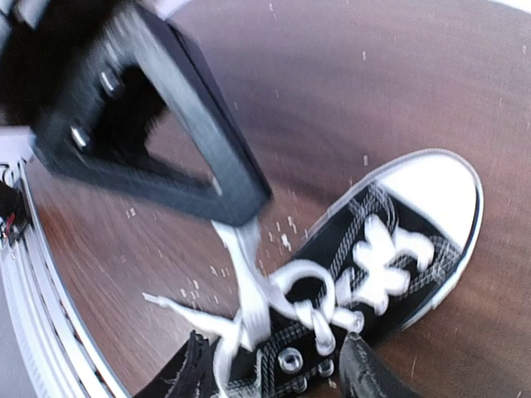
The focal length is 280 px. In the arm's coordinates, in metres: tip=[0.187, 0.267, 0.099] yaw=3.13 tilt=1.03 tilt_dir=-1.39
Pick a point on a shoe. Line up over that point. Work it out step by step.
Shoe: at (387, 252)
Spot straight below the gripper: (289, 349)
Offset right in the image ≈ 0.049 m
Offset up in the image ≈ 0.044 m
Image right, in the arm's axes = (cos(yaw), sin(yaw)) = (cos(3.13), sin(3.13)) = (-1.000, 0.012)
Image up, in the arm's axes = (-sin(yaw), cos(yaw)) = (-0.012, -1.000)
Move = offset right · image right + offset up · image up = 0.049 · (-1.000, 0.012) + 0.044 · (-0.012, -1.000) = (-0.050, -0.043) m
Goal = tip + move = (0.187, 0.267) + (-0.050, -0.043) = (0.137, 0.224) m
Distance to move = √((-0.050)² + (-0.043)²) = 0.066 m
Lined up already (within 0.02 m)? 0.066 ≥ 0.02, so no
